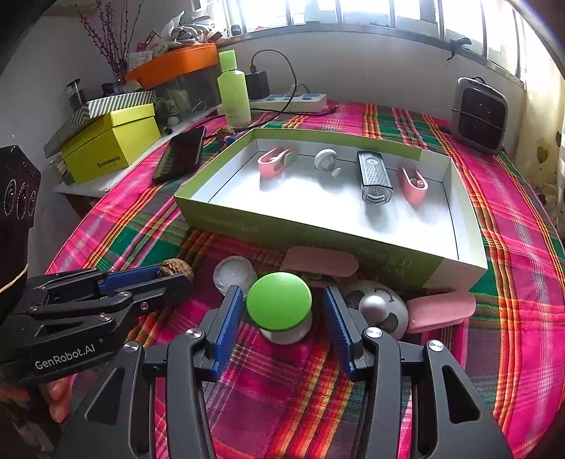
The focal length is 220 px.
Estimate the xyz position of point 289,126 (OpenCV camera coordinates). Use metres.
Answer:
(0.013, -0.179, 0.321)

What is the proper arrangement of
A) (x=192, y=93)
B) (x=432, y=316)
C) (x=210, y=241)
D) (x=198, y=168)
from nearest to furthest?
(x=432, y=316) < (x=210, y=241) < (x=198, y=168) < (x=192, y=93)

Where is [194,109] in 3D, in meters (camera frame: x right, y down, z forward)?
(-0.246, -0.361, 0.505)

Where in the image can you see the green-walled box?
(318, 233)

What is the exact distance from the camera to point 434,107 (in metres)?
0.391

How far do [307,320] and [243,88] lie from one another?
0.379 meters

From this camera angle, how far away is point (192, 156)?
0.283 metres

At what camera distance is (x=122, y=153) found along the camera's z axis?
0.332 metres

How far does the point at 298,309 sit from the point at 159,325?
0.345 feet

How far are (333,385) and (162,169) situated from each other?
12.81 inches

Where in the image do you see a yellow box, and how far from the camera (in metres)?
(113,141), 0.310 metres

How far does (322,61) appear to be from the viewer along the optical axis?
1.417 feet

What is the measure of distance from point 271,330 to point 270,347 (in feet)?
0.095

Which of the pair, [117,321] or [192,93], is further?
[192,93]

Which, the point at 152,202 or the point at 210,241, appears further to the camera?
the point at 152,202

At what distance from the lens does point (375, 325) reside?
0.100m

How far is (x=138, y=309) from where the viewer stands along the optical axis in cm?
9.5

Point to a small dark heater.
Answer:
[480,115]

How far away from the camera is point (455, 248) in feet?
0.449

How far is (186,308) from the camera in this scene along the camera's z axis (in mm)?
140

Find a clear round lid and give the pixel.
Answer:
(235, 277)
